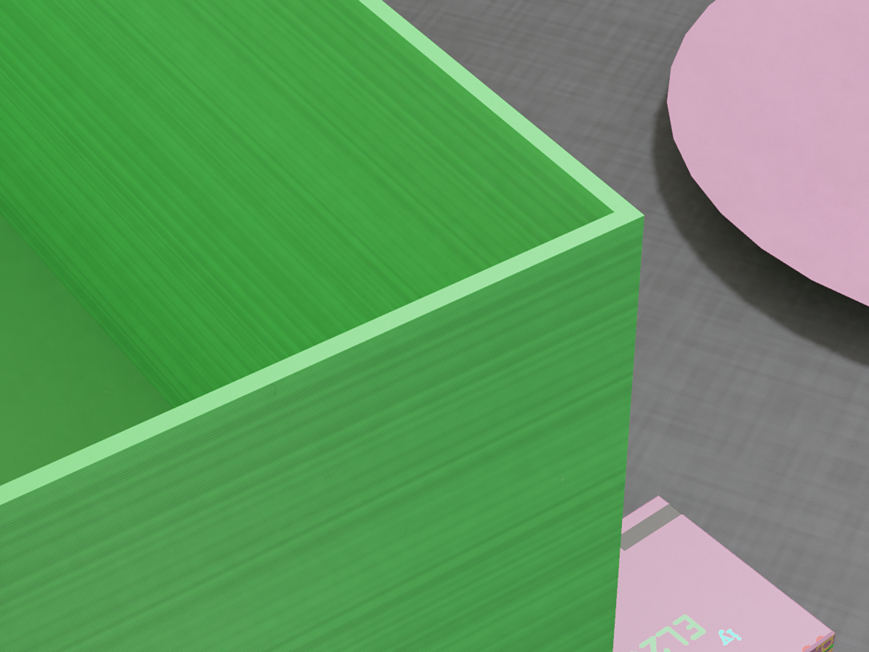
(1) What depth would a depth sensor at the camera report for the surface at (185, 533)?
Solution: ~17.3 in
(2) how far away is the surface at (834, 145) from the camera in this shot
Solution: ~33.3 in
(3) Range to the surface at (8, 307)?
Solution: ~30.7 in
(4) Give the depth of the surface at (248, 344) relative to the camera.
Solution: ~26.2 in
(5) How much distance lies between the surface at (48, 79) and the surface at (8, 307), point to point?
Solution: ~3.7 in
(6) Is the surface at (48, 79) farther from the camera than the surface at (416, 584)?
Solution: Yes
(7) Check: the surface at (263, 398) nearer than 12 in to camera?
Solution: No
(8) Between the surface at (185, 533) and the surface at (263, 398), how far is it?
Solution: ~1.2 in
